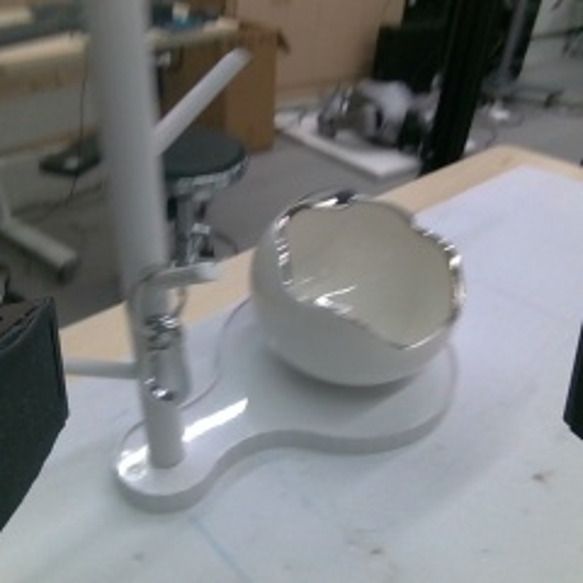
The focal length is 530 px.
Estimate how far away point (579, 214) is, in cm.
60.7
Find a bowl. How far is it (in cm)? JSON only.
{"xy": [358, 273], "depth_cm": 38.0}
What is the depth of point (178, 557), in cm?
26.2
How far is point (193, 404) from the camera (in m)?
0.328
